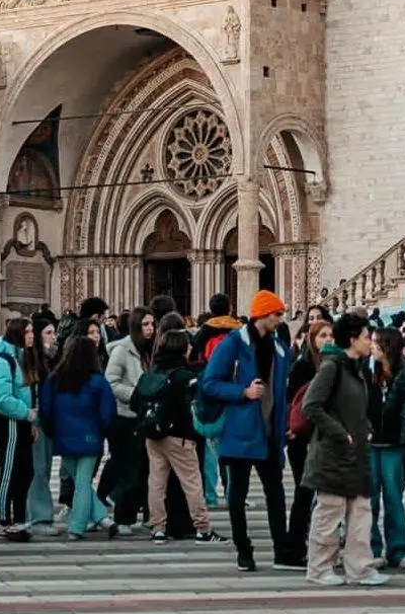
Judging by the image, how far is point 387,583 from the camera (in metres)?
15.2

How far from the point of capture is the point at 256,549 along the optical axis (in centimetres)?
1724

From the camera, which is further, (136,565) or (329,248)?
(329,248)

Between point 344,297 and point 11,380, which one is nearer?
point 11,380

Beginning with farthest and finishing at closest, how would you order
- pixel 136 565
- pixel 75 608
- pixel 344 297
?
pixel 344 297 → pixel 136 565 → pixel 75 608

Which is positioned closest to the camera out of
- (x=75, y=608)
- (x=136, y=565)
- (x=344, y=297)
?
(x=75, y=608)

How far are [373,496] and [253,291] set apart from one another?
20946 mm

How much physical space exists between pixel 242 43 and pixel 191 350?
668 inches

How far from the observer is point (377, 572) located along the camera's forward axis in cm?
1530

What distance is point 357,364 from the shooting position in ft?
50.3

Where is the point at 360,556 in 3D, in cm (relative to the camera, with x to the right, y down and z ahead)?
(100, 157, 1499)

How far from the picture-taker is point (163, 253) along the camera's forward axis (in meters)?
42.8

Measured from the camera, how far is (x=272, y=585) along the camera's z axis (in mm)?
14905

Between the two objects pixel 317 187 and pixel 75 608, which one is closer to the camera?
pixel 75 608

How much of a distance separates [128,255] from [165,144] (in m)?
2.31

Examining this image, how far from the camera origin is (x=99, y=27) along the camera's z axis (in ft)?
131

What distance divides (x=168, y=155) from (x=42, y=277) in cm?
343

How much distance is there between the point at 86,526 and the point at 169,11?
21.3 metres

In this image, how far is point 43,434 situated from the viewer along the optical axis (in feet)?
61.2

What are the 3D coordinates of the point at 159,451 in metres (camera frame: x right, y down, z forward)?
(-0.32, 1.08, 17.94)

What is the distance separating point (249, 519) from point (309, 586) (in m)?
4.78

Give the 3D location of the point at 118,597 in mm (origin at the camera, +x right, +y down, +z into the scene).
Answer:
(-493, 1712, 14082)

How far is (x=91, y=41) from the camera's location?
134 feet
